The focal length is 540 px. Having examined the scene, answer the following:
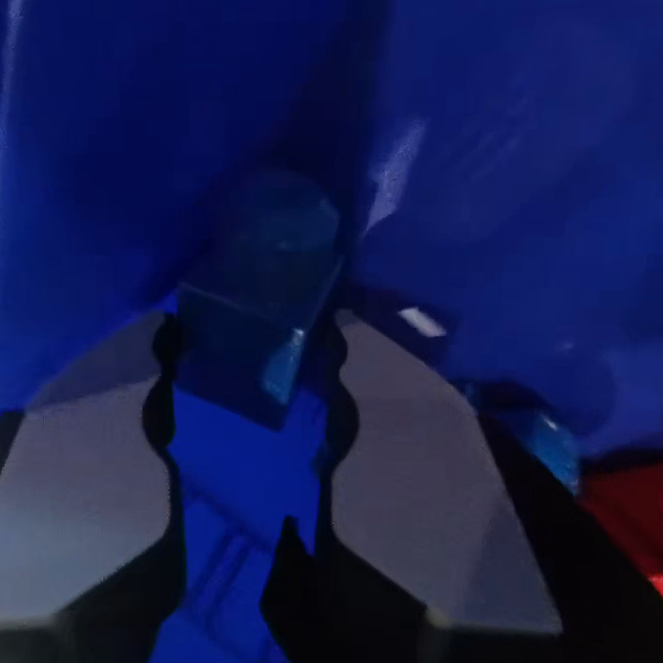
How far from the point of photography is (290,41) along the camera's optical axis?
0.095 m

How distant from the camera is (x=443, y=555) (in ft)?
0.236

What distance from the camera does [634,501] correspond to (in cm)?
13.9

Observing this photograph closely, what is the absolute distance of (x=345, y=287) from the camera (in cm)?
14.4

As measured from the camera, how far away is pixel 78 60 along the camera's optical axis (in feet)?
0.167

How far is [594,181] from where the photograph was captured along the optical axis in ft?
0.362

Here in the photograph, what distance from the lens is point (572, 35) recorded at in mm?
97

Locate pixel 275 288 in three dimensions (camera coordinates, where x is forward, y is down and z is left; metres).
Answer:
(0.117, -0.009, 0.013)

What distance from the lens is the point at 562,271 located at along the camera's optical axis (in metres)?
0.123

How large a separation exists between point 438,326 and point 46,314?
9.3 centimetres

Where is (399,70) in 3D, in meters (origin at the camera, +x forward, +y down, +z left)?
(0.108, -0.049, -0.011)

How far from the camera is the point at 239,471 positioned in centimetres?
15.0

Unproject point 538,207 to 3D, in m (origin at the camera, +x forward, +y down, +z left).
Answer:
(0.116, -0.024, -0.039)
